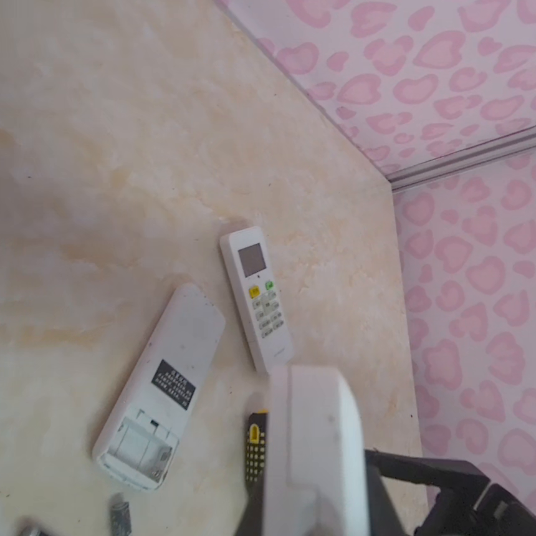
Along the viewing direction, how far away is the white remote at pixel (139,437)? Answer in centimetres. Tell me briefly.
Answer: The distance between the lens and the white remote at pixel (139,437) is 27.0 centimetres.
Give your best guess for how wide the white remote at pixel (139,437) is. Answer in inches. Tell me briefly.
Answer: The width of the white remote at pixel (139,437) is 2.0 inches.
